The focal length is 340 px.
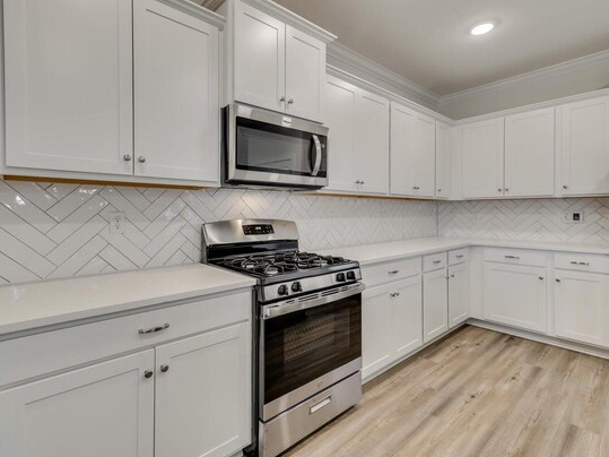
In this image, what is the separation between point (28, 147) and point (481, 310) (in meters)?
3.93

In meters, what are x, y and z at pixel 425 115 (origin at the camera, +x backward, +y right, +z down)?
(-3.61, 1.25, -1.17)

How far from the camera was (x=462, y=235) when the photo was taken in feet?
14.2

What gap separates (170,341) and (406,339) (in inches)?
78.1

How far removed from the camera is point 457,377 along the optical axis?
8.62 feet

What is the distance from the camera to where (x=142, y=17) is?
5.10ft

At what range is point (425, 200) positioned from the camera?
4153 millimetres

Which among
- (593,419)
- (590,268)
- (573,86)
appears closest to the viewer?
(593,419)

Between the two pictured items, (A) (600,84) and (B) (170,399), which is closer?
(B) (170,399)

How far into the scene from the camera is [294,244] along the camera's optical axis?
8.48ft

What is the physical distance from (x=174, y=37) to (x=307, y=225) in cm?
162

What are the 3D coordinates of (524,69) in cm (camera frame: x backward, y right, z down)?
(-369, 231, -167)

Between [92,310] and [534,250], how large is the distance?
3583mm

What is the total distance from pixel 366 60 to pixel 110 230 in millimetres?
2880

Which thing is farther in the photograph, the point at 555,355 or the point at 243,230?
the point at 555,355

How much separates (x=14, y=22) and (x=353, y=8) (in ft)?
6.93

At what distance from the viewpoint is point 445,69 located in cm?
364

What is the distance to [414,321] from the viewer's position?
2.84 metres

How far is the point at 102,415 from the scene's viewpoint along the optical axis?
3.96 feet

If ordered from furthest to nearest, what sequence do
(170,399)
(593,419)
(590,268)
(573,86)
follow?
(573,86)
(590,268)
(593,419)
(170,399)

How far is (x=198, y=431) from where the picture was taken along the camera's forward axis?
1484 millimetres

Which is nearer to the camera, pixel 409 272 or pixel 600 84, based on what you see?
pixel 409 272

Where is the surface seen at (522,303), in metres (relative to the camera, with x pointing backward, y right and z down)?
(-3.38, 2.09, 0.72)
